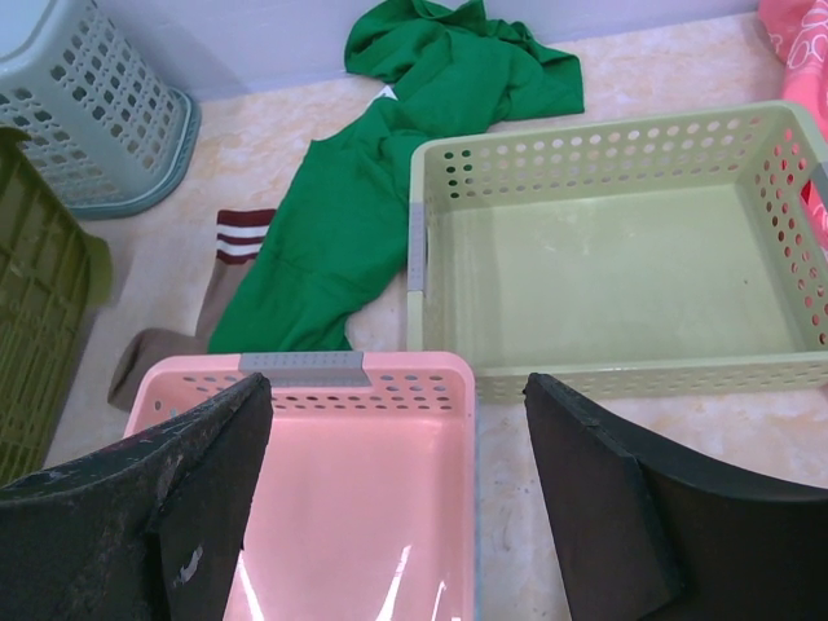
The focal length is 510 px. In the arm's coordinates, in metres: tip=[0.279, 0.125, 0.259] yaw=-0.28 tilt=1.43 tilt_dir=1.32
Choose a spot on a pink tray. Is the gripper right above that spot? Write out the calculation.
Pink tray: at (360, 533)
Going straight down, the gripper lands at: (474, 522)
Gap right in the image ≈ -0.073 m
Gap up in the image ≈ -0.009 m
Image right, in the arm's axes = (cos(yaw), sin(yaw)) = (cos(-0.28), sin(-0.28)) = (0.961, -0.276)
Image up, in the arm's axes = (-sin(yaw), cos(yaw)) = (0.276, 0.961)
Move = gap right · image right + gap up · image up = -0.073 · (0.961, -0.276) + (-0.009) · (0.276, 0.961) = (-0.073, 0.011) m
New position = tip + move = (0.279, 0.125) + (-0.073, 0.011) = (0.206, 0.136) m
Length of the move = √((-0.073)² + 0.011²) = 0.074 m
Lined up (within 0.02 m)? 0.074 ≥ 0.02, so no
